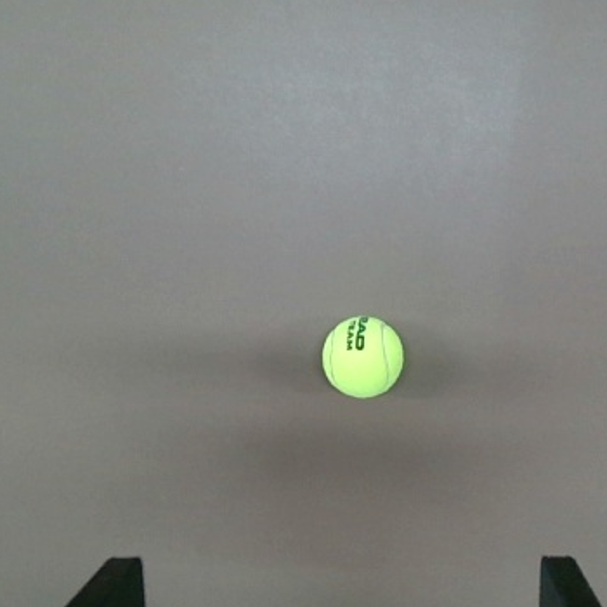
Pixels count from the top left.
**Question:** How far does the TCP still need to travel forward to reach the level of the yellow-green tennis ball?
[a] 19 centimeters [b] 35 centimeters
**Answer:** b

